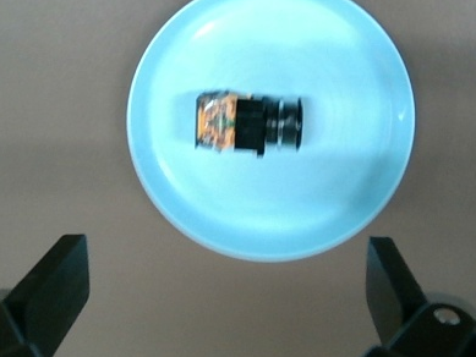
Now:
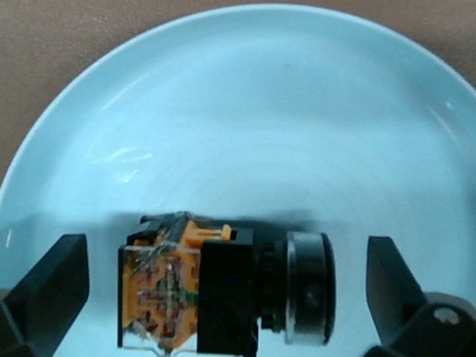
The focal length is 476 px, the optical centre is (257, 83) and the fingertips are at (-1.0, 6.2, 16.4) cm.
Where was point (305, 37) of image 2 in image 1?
out of view
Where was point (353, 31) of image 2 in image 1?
out of view
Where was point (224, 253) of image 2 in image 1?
[248, 104]
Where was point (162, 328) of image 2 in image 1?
[216, 139]
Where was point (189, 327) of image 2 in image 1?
[230, 138]
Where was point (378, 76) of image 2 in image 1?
[330, 17]
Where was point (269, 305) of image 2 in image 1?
[270, 127]
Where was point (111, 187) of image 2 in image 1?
[189, 75]
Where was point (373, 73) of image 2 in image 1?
[327, 15]
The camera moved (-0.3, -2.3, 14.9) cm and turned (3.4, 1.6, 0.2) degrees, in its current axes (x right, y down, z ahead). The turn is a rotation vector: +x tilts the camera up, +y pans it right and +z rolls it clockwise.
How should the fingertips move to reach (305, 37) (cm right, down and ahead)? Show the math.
In image 1: out of view, so can't triangulate
Depth ≈ 15.9 cm
Right of the camera = (x − centre x) × depth / focal length = (305 − 257) × 15.9 / 476 = 1.6 cm
Down from the camera = (y − centre y) × depth / focal length = (37 − 83) × 15.9 / 476 = -1.5 cm
Offset = (right, down, depth) − fingertips = (1.6, -1.5, 15.9) − (-1.0, 6.2, 16.4) = (2.6, -7.7, -0.5) cm
Between the fingers? no
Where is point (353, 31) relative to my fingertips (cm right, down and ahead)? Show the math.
In image 1: out of view, so can't triangulate
Depth ≈ 15.6 cm
Right of the camera = (x − centre x) × depth / focal length = (353 − 257) × 15.6 / 476 = 3.1 cm
Down from the camera = (y − centre y) × depth / focal length = (31 − 83) × 15.6 / 476 = -1.7 cm
Offset = (right, down, depth) − fingertips = (3.1, -1.7, 15.6) − (-1.0, 6.2, 16.4) = (4.1, -7.9, -0.8) cm
Between the fingers? no
